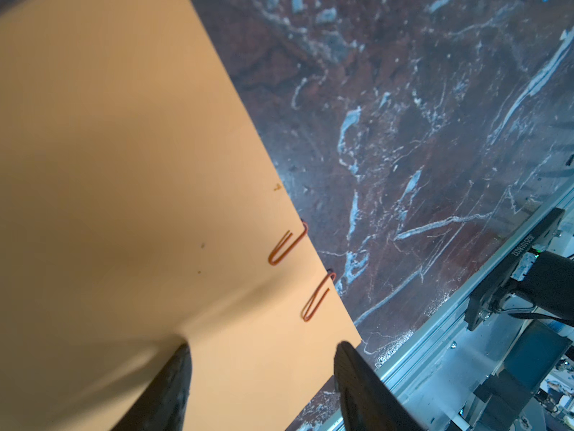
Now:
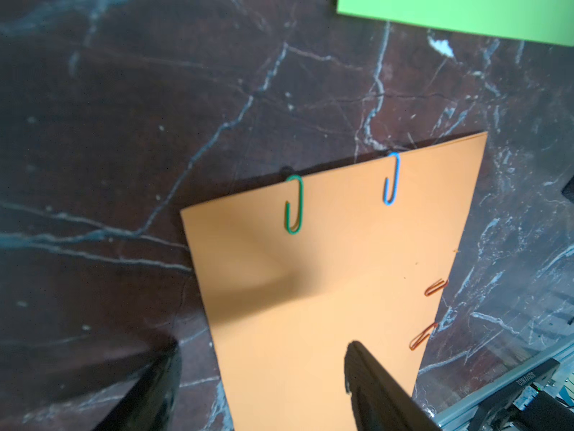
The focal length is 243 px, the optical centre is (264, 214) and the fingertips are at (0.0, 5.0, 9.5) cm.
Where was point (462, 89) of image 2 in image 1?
out of view
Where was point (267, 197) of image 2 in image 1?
out of view
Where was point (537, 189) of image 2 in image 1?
[419, 24]
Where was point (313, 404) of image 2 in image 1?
out of view
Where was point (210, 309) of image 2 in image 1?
out of view
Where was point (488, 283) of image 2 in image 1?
[401, 194]
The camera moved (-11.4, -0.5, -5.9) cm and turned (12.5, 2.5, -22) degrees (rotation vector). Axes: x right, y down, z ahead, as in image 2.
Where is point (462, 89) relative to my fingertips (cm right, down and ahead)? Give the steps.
In image 1: out of view, so can't triangulate
Estimated depth ~ 10.5 cm
Right of the camera ~ 8.6 cm
Down from the camera ~ -5.1 cm
Offset = (right, down, depth) - fingertips = (8.6, -5.1, 10.5) - (0.0, 5.0, 9.5) = (8.6, -10.1, 1.0) cm
Between the fingers? no
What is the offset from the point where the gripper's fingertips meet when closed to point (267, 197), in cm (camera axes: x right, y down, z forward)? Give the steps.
In image 1: out of view, so can't triangulate
Estimated depth ~ 8.5 cm
Right of the camera = (x - centre x) * depth / focal length = (267 - 264) * 8.5 / 243 = 0.1 cm
Down from the camera = (y - centre y) * depth / focal length = (197 - 214) * 8.5 / 243 = -0.6 cm
Offset = (right, down, depth) - fingertips = (0.1, -0.6, 8.5) - (0.0, 5.0, 9.5) = (0.1, -5.6, -1.0) cm
Between the fingers? no
